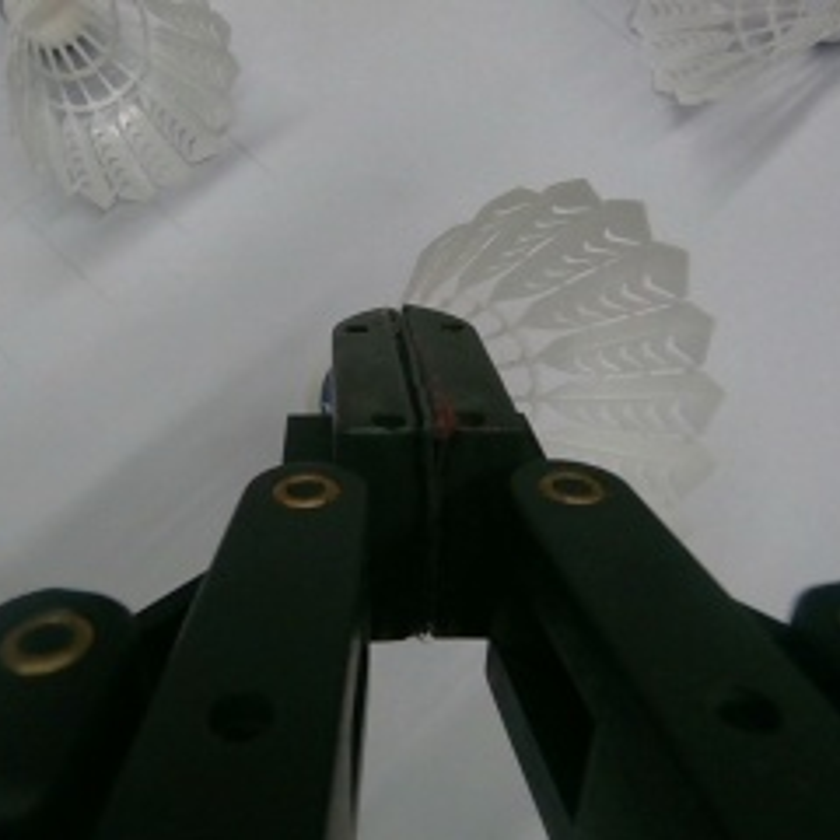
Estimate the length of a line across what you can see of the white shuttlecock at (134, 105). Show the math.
Physical size ≈ 6.1 cm
Edges: (12, 105), (229, 105)
Size in the image = 229 - 12 = 217 px
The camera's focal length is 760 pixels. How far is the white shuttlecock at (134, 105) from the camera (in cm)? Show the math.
Depth = focal length × physical size / size in the image = 760 × 6.1 / 217 = 21.4 cm
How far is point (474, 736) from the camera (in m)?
0.18
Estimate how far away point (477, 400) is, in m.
0.10
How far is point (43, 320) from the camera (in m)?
0.21
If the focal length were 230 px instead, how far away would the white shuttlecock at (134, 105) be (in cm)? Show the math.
Depth = focal length × physical size / size in the image = 230 × 6.1 / 217 = 6.5 cm
